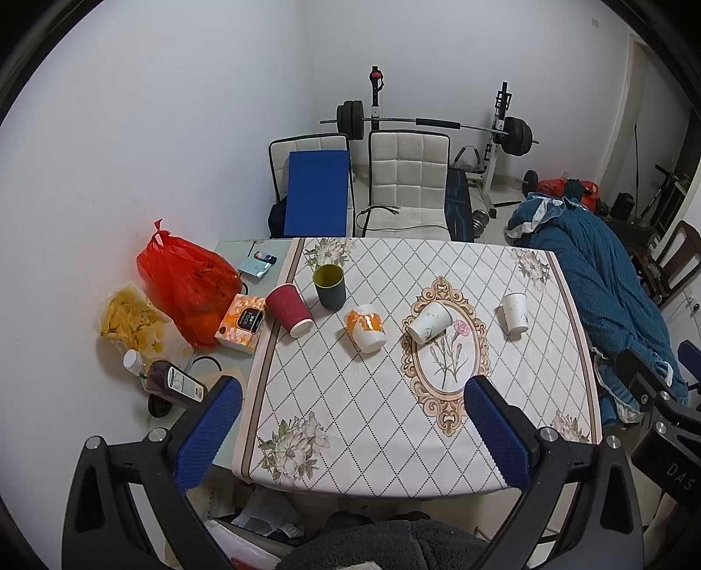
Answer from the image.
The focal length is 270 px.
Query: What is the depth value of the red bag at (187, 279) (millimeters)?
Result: 557
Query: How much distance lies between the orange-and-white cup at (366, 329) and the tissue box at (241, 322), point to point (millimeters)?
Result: 302
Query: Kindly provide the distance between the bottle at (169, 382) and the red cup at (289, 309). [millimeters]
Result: 314
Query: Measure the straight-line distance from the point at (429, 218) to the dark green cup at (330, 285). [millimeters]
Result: 888
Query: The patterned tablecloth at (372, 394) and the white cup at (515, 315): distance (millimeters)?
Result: 386
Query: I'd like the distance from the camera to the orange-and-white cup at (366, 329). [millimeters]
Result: 565
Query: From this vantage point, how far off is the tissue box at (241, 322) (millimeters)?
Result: 611
